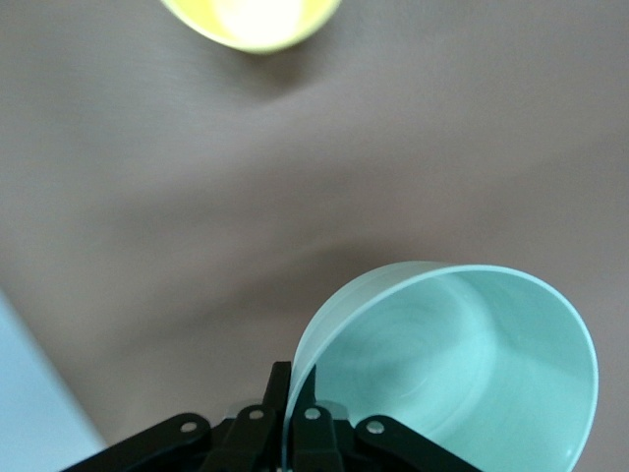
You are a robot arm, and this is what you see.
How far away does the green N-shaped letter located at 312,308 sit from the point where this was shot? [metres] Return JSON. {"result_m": null}
Point to a bowl, then give the depth in metres. Return JSON. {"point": [462, 364], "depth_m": 0.180}
How far into the scene is the surface at 606,163, counting from the camera? [metres] Return JSON. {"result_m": 0.253}
